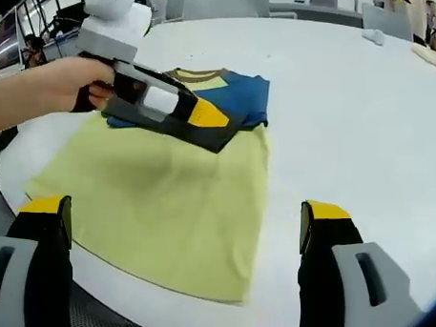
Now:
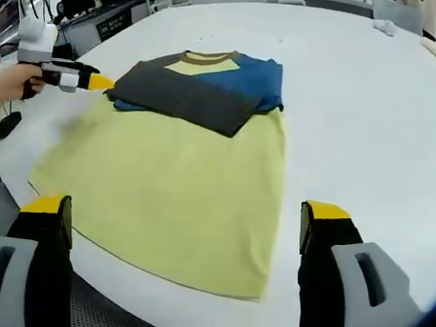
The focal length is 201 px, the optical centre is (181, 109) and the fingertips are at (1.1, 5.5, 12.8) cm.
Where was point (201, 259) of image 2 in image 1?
[187, 264]
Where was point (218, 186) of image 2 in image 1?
[203, 198]
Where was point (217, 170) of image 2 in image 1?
[203, 183]
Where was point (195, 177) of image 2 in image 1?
[182, 190]
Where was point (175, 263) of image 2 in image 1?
[161, 267]
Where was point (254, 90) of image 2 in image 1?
[241, 106]
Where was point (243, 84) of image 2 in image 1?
[231, 100]
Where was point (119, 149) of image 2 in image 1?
[112, 163]
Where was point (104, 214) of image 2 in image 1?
[98, 224]
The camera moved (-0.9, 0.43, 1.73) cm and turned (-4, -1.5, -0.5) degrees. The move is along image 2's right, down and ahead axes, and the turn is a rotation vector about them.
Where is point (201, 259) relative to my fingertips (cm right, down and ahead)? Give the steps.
Match in image 1: (187, 264)
Lens distortion: too large to triangulate
Estimated depth ≈ 14.5 cm
Right of the camera ≈ 1.8 cm
Down from the camera ≈ 13.5 cm
Offset = (right, down, depth) - fingertips = (1.8, 13.5, 14.5) - (1.1, 5.5, 12.8) = (0.7, 8.0, 1.7) cm
Between the fingers? no
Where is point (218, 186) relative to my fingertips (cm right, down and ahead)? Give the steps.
Match in image 1: (203, 198)
Lens distortion: small
Without the rotation = (203, 198) rotated by (4, 1.5, 0.5) degrees = (207, 182)
Disparity in x = 207 - 218 = -11 px
Pixels from centre = 207 - 181 = 26 px
Depth = (focal length · move right - pixels from centre · move ahead) / disparity = (201 · (-0.9) - 26 · 1.73) / (-11) = (-180.9 - 44.98) / (-11) = -225.88 / (-11) = 20.5 cm
Right of the camera ≈ 4.0 cm
Down from the camera ≈ 8.3 cm
Offset = (right, down, depth) - fingertips = (4.0, 8.3, 20.5) - (1.1, 5.5, 12.8) = (2.9, 2.8, 7.7) cm
Between the fingers? no
